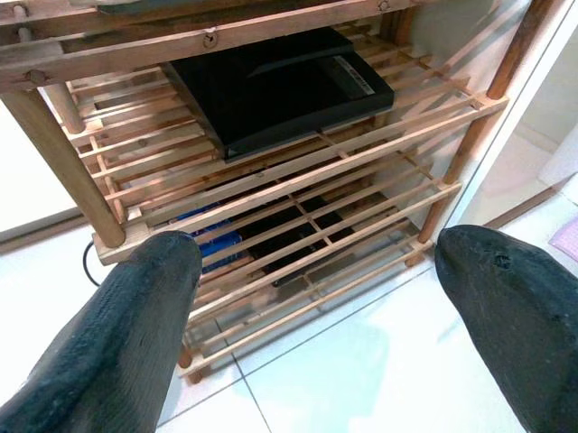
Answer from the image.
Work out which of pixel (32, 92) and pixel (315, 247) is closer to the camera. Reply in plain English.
Looking at pixel (32, 92) and pixel (315, 247), the camera sits closer to pixel (32, 92).
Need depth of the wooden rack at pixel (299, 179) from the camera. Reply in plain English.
From the viewpoint of this photo, the wooden rack at pixel (299, 179) is 424 millimeters away.
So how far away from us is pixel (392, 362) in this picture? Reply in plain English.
Pixel (392, 362) sits 726 millimeters from the camera.
